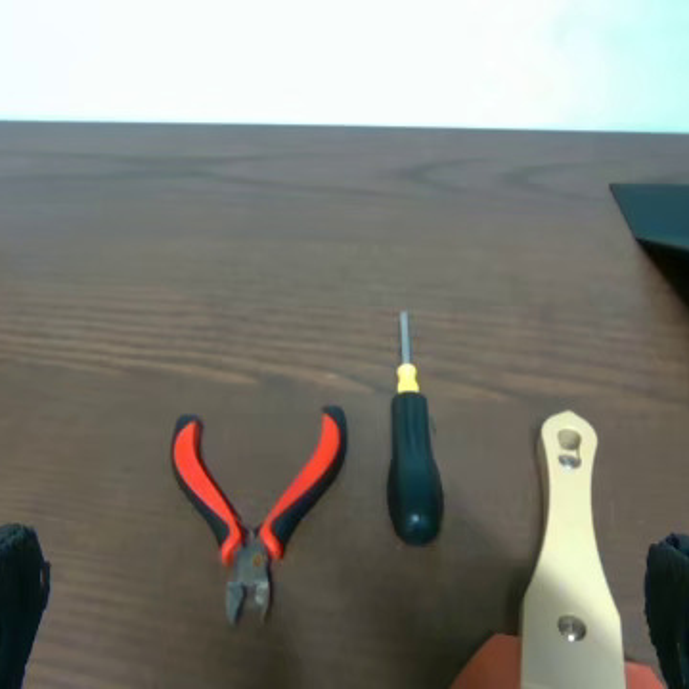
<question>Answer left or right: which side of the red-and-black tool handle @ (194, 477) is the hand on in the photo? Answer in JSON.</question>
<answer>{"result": "right"}</answer>
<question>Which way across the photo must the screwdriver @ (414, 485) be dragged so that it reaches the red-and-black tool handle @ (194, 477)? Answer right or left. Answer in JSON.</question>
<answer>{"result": "left"}</answer>
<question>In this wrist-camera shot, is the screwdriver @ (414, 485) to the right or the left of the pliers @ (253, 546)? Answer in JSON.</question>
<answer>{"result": "right"}</answer>
